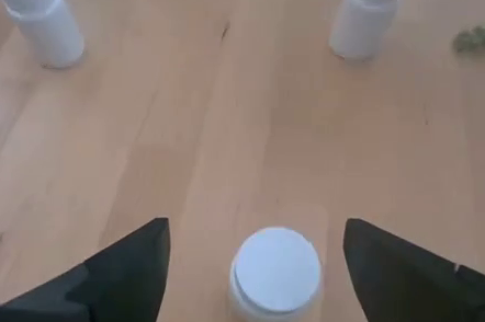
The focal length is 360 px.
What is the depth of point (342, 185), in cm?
24.2
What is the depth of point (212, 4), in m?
0.319
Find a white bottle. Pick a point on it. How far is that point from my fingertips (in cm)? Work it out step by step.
Where the fingertips would meet: at (256, 242), depth ≈ 10.9 cm
White bottle: at (35, 2), depth ≈ 23.9 cm
Ahead = object depth - fingertip depth = 23.9 - 10.9 = 13.0 cm
Right of the fingertips ≈ -13.6 cm
Down from the fingertips ≈ -14.0 cm
Total distance = √(ahead² + right² + down²) = √(13.0² + (-13.6)² + (-14.0)²) = 23.5 cm
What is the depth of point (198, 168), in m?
0.249
